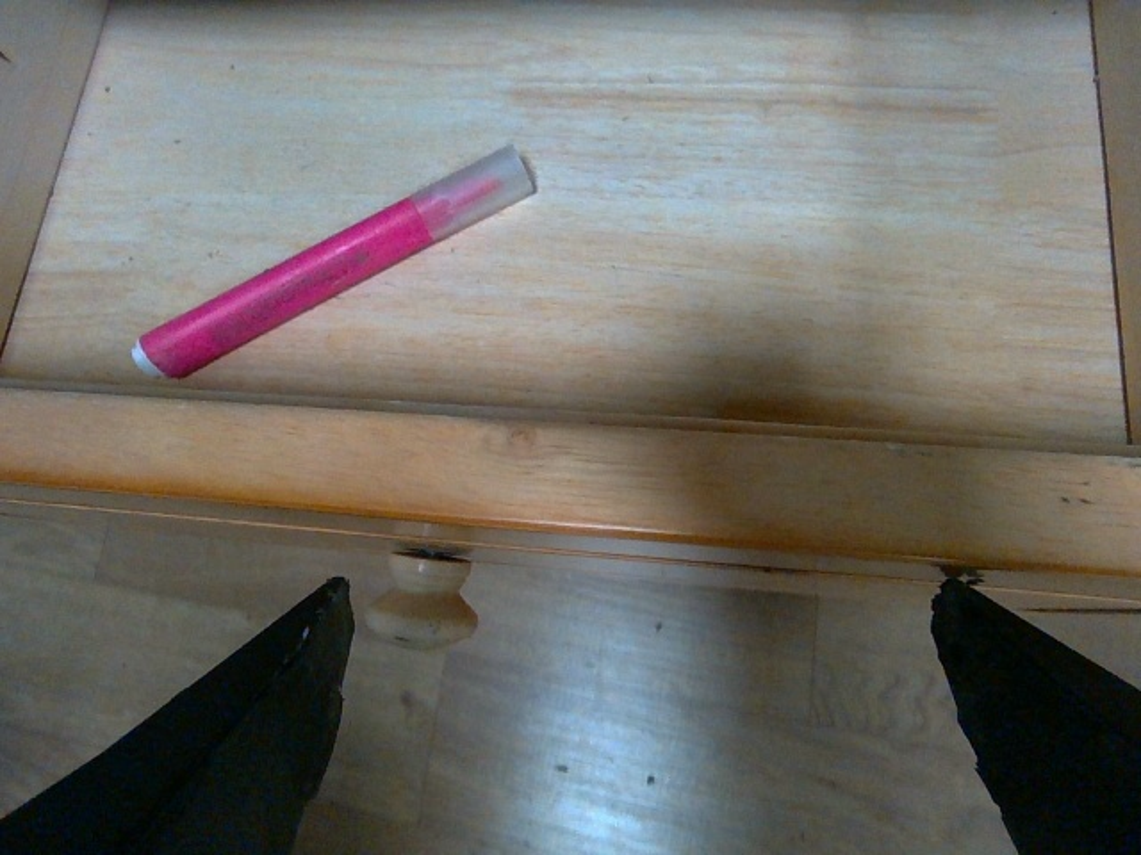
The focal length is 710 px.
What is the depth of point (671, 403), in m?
0.192
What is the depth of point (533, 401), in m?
0.196
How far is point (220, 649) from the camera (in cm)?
49.1
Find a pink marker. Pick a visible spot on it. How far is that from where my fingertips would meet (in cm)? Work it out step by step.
Where the fingertips would meet: at (627, 595), depth: about 10.0 cm
Pink marker: at (188, 342), depth: about 20.3 cm
Ahead = object depth - fingertip depth = 20.3 - 10.0 = 10.3 cm
Right of the fingertips: about -11.8 cm
Down from the fingertips: about -4.9 cm
Straight-line distance = sqrt(ahead^2 + right^2 + down^2) = sqrt(10.3^2 + (-11.8)^2 + (-4.9)^2) = 16.4 cm
